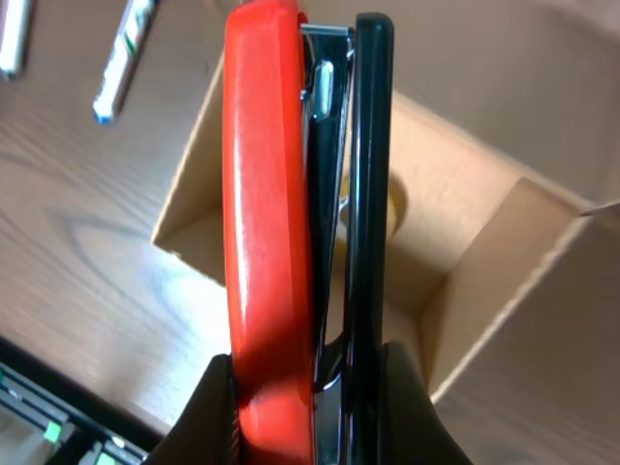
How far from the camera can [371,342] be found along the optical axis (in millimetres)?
77

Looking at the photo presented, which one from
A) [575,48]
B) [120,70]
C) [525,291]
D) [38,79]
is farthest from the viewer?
[38,79]

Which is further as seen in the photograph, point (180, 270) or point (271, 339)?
point (180, 270)

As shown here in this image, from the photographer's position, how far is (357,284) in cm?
7.5

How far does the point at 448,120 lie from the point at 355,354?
0.153 metres

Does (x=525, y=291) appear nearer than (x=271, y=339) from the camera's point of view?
No

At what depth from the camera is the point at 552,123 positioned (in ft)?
0.689

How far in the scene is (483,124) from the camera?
201 millimetres

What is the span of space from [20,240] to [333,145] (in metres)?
0.422

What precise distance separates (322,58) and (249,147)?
1.9 cm

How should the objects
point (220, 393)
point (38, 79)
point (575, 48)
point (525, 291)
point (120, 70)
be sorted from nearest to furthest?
point (220, 393) → point (525, 291) → point (575, 48) → point (120, 70) → point (38, 79)

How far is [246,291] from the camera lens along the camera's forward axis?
0.222 ft

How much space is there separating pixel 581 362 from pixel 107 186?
0.404 meters

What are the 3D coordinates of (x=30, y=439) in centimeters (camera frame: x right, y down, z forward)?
(-30.3, 22.4, 44.4)

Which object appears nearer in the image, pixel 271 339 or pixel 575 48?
pixel 271 339

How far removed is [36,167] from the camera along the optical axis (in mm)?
360

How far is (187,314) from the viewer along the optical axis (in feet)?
1.230

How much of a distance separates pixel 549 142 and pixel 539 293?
5.81 inches

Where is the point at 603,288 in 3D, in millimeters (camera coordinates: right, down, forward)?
(210, 40, 301)

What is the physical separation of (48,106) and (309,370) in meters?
0.369

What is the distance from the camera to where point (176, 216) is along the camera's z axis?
0.259 meters

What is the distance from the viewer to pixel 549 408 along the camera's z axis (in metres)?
0.335

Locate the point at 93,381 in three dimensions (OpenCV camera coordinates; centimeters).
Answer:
(-22.2, 15.3, 42.3)
